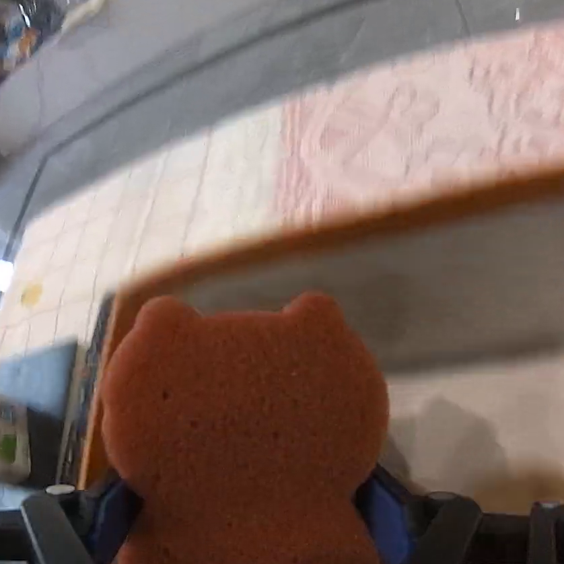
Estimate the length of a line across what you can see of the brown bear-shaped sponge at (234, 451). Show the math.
True size ≈ 5.7 cm
Edges: (108, 455), (381, 448)
Size in pixels = √((381 - 108)² + (455 - 448)²) = 273 px
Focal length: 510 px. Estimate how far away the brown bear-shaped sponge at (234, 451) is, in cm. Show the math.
Distance from the camera = focal length · true size / size in pixels = 510 · 5.7 / 273 = 10.6 cm
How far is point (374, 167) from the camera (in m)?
0.30
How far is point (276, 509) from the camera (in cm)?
10.1
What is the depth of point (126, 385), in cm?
10.1
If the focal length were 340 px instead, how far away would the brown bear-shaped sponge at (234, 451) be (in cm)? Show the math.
Distance from the camera = focal length · true size / size in pixels = 340 · 5.7 / 273 = 7.1 cm
